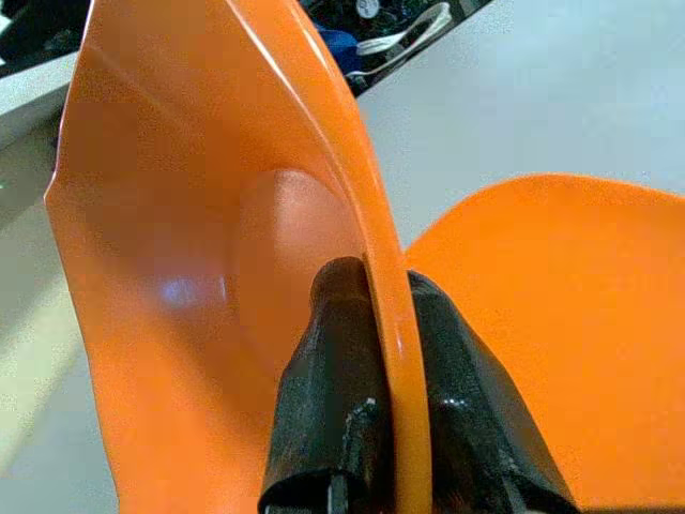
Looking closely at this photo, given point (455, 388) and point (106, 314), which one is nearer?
point (455, 388)

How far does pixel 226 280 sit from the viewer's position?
0.168m

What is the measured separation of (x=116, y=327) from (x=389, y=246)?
15.3 cm

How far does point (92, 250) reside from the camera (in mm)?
175

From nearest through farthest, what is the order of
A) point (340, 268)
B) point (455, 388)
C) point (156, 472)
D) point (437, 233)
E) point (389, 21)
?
point (455, 388) → point (340, 268) → point (156, 472) → point (437, 233) → point (389, 21)

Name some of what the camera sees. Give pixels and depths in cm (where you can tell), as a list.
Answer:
- bowl (193, 280): 17.4 cm
- flat dish (567, 332)

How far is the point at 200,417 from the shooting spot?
16.4cm

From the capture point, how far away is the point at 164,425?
0.541ft

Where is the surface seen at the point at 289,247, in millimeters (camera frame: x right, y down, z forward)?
(-16, -1, 135)

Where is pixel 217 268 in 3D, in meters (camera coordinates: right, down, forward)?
(-0.048, 0.006, 0.169)

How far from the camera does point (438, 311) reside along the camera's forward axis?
2.73 inches

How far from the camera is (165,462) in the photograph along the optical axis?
0.161 metres

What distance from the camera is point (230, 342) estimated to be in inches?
6.66

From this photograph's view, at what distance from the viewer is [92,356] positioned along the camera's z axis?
0.176 m

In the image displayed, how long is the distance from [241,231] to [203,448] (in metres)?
0.082

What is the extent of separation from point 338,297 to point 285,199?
6.6cm

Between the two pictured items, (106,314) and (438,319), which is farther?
(106,314)

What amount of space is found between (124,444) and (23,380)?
0.536 metres
